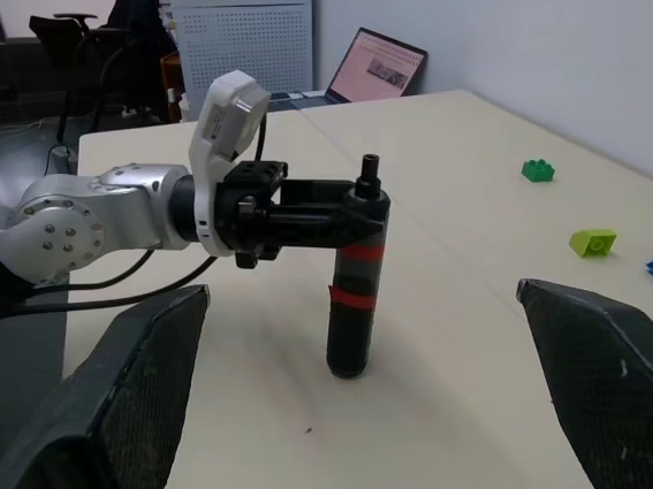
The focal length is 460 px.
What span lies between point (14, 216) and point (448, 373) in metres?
0.322

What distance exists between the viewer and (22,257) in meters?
0.276

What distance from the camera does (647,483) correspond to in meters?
0.062

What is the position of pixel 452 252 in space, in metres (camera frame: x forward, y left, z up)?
(0.488, -0.135, -0.009)

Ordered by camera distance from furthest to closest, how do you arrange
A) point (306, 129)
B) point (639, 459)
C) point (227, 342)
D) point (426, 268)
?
point (306, 129) → point (426, 268) → point (227, 342) → point (639, 459)

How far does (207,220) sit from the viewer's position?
269mm

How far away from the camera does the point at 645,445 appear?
0.063 m

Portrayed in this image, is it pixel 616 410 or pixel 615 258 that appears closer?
pixel 616 410

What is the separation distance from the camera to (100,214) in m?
0.285

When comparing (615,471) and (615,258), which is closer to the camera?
(615,471)

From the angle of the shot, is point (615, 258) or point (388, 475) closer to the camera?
point (388, 475)

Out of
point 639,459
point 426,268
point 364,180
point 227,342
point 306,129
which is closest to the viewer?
point 639,459

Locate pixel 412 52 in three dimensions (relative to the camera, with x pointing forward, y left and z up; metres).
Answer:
(1.101, -0.209, 0.464)

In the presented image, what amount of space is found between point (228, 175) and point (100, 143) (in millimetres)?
560

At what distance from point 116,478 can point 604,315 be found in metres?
0.079

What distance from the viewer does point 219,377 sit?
1.110ft

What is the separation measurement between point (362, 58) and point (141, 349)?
4.252 ft

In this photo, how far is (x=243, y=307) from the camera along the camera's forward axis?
40.1cm

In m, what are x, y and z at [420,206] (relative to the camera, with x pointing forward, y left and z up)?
(0.568, -0.118, 0.047)

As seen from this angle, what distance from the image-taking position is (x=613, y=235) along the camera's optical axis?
473mm

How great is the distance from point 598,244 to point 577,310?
1.539ft

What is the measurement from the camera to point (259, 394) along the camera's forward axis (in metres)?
0.329

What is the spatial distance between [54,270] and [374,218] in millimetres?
208
